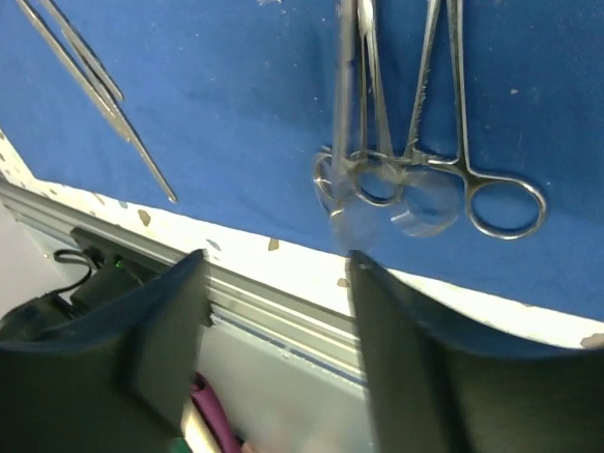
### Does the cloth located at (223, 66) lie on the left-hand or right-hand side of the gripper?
left

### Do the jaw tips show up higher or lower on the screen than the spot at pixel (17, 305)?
higher

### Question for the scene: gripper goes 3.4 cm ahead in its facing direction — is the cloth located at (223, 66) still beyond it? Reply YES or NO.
YES

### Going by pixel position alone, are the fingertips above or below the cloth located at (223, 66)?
below

